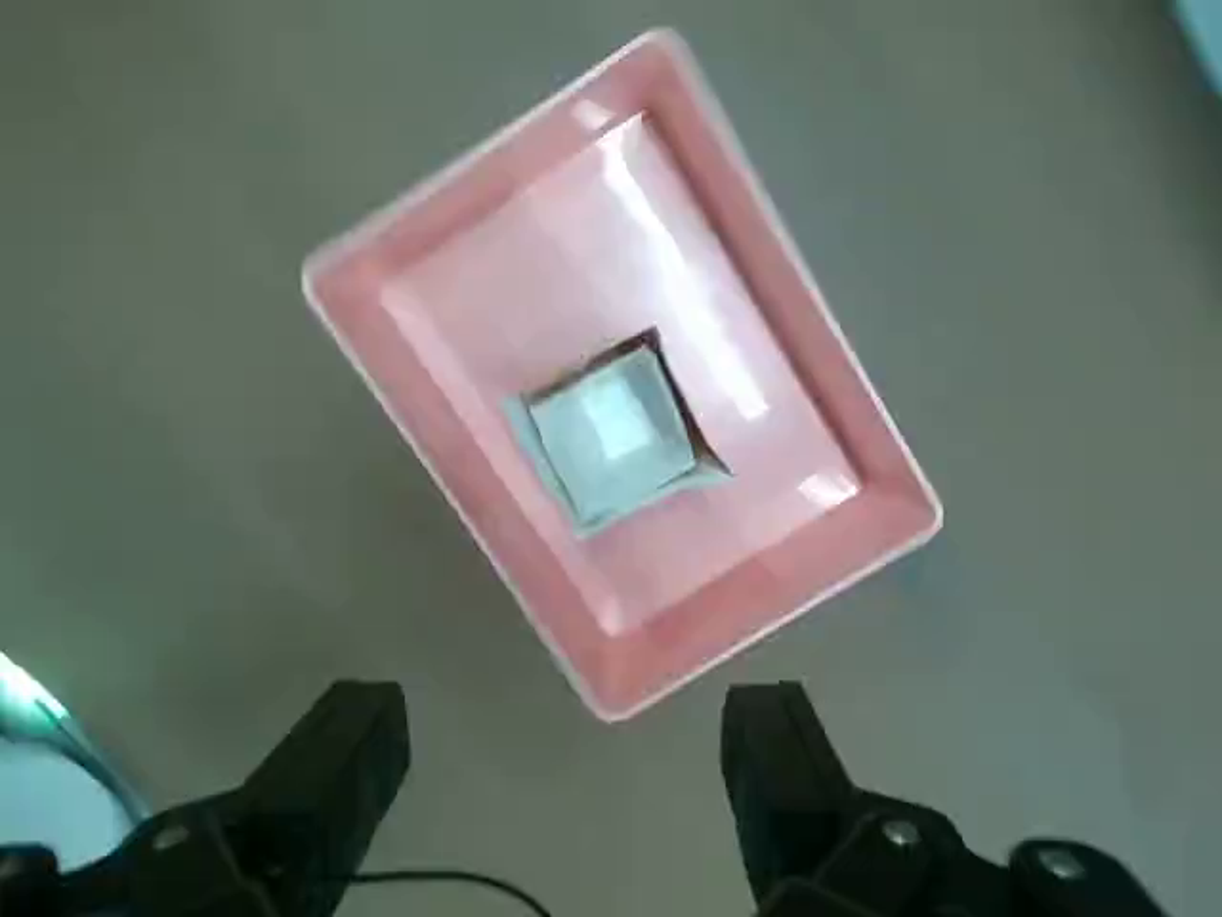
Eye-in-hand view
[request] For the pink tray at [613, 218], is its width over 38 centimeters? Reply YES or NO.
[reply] NO
